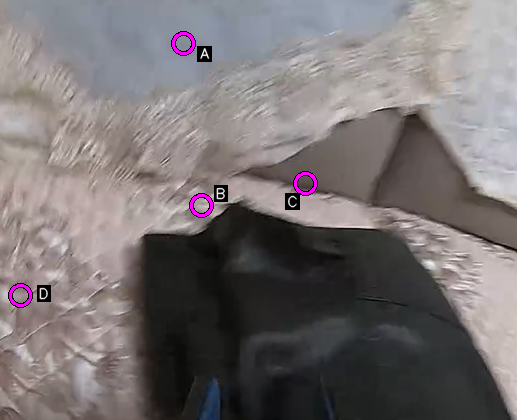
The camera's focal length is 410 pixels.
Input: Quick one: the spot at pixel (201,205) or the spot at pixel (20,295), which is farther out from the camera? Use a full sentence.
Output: Comparing how far the spot at pixel (20,295) and the spot at pixel (201,205) are from the camera, the farther is the spot at pixel (201,205).
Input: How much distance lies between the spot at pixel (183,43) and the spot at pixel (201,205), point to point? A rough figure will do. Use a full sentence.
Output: The distance separating the spot at pixel (183,43) and the spot at pixel (201,205) is roughly 7 in.
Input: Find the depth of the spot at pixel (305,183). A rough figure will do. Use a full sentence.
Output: The range from the camera to the spot at pixel (305,183) is 20 in.
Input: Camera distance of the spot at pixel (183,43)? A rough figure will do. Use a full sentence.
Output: By my estimate, the spot at pixel (183,43) is 15 in from the camera.
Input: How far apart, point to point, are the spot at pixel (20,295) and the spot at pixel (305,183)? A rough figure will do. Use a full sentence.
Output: From the spot at pixel (20,295) to the spot at pixel (305,183) it is 14 in.
